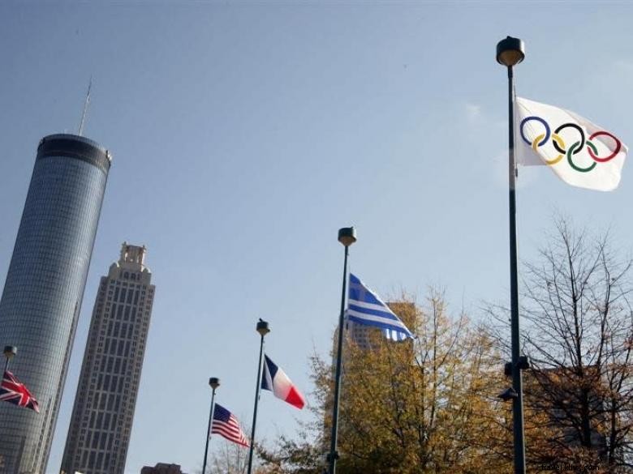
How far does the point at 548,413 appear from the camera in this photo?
18578mm

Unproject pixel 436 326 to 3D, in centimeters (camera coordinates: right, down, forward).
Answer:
(450, 336, 2570)

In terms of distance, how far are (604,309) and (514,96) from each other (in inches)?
333

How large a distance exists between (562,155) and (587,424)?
837 cm

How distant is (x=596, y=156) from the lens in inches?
524

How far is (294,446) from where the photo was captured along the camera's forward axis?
92.0 feet

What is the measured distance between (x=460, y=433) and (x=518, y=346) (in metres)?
12.1

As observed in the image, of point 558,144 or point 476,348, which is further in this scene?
point 476,348

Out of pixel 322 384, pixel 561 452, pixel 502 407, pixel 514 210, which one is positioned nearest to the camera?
pixel 514 210

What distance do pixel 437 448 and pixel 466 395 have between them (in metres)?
1.99

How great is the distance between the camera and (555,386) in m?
18.1

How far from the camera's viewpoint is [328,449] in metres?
26.5

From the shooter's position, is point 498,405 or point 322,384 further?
point 322,384

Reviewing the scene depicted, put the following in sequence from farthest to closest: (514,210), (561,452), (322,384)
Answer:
1. (322,384)
2. (561,452)
3. (514,210)

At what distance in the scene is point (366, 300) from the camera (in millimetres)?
19375

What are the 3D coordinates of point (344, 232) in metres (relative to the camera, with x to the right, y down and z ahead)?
(0.85, -0.15, 20.67)

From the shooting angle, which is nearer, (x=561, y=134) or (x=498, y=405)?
(x=561, y=134)

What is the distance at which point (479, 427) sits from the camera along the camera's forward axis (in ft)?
73.4

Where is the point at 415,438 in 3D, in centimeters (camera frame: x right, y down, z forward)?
(331, 679, 2295)

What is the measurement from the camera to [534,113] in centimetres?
1349

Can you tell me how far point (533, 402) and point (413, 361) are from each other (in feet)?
21.5

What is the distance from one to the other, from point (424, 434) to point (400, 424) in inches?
33.9

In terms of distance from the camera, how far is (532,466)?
17375mm
